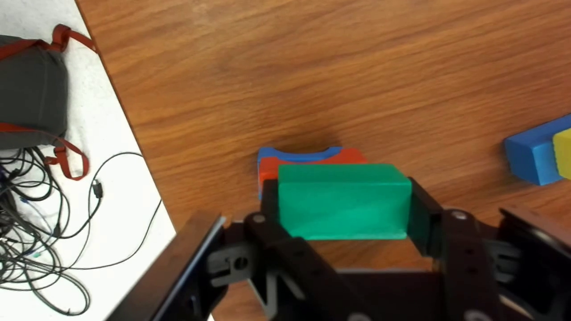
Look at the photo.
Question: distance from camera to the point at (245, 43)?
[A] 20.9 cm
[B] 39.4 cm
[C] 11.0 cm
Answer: A

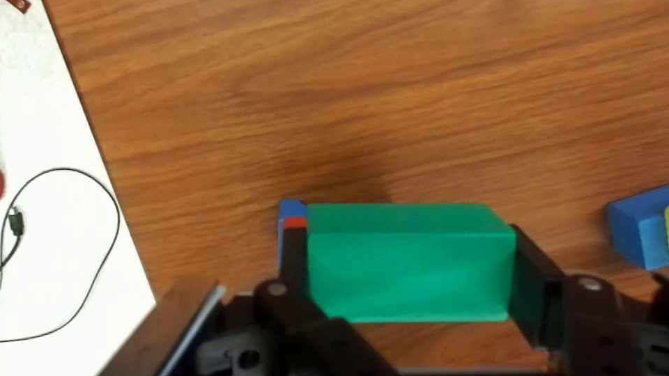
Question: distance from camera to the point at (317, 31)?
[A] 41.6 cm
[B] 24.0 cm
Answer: B

